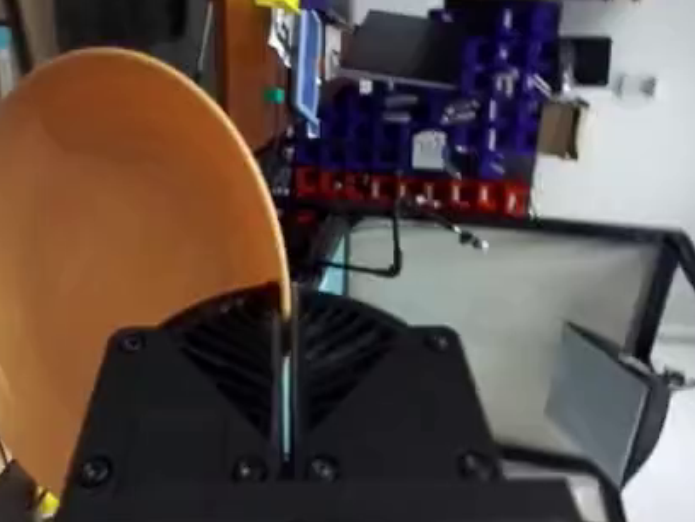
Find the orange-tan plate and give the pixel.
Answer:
(103, 246)

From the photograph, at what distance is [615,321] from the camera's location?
8.438 ft

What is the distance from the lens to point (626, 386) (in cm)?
233.8

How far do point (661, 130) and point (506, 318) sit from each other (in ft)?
6.563

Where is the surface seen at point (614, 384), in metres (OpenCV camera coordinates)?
(0.956, 0.448, 2.385)

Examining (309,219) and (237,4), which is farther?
(309,219)

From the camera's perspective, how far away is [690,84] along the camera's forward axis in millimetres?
3734

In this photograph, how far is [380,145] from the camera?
4.122 m

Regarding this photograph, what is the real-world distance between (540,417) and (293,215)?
1373 mm

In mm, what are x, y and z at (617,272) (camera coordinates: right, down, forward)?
(1006, 41, 2474)

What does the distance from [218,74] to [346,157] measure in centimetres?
299.1

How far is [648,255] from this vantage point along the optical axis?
7.953ft

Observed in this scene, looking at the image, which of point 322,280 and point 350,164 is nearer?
point 322,280

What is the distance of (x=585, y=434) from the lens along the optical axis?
98.78 inches

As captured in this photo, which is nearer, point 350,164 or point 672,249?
point 672,249

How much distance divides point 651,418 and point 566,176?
2094 mm

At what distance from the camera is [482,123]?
3812mm

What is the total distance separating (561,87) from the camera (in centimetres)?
364.7
